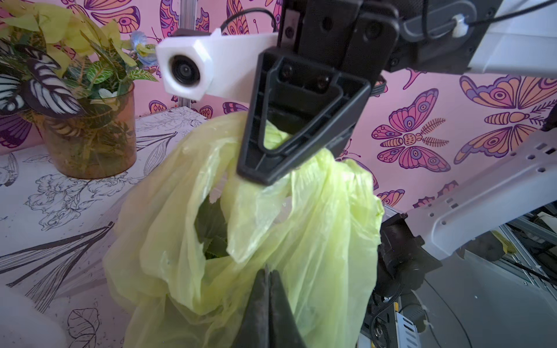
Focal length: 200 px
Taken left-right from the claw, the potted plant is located 31.5 centimetres left.
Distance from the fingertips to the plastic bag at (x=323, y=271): 2.7 centimetres.
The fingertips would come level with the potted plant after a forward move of 28.2 centimetres.
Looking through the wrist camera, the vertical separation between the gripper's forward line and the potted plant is 8.3 centimetres up.
